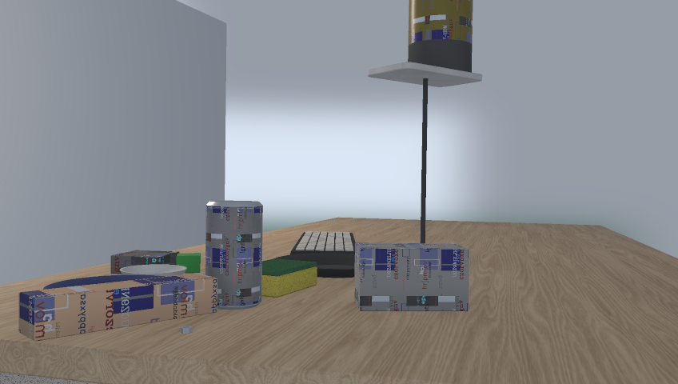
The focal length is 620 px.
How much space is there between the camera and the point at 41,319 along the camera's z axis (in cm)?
55.6

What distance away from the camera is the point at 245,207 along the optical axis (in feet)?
2.29

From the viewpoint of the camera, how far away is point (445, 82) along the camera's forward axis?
2.850ft

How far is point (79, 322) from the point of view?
57.9cm

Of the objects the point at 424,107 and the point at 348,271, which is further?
the point at 348,271

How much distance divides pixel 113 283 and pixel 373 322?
272mm

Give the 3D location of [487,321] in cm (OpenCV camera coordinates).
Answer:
(15.9, 13.8, 66.1)

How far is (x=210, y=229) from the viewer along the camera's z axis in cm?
70.3

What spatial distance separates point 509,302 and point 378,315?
0.19m

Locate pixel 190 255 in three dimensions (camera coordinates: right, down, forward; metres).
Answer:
(-0.234, 0.100, 0.972)

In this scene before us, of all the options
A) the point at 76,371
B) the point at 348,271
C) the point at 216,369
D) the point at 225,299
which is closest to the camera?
the point at 216,369

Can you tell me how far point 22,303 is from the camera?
0.57 m

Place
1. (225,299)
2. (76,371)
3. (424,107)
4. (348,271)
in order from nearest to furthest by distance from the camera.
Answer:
(76,371) < (225,299) < (424,107) < (348,271)

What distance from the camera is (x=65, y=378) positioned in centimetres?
53.9

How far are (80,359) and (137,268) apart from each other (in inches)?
14.89

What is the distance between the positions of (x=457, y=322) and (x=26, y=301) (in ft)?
1.39

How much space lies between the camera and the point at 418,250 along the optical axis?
70.6 cm

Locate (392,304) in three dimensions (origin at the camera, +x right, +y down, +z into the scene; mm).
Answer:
(61, 128, 705)

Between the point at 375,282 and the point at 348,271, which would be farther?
the point at 348,271

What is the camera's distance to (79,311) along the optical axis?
57.9 centimetres

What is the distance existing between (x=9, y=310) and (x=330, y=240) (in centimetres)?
76.8

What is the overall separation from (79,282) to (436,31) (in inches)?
22.00

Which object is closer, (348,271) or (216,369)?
(216,369)
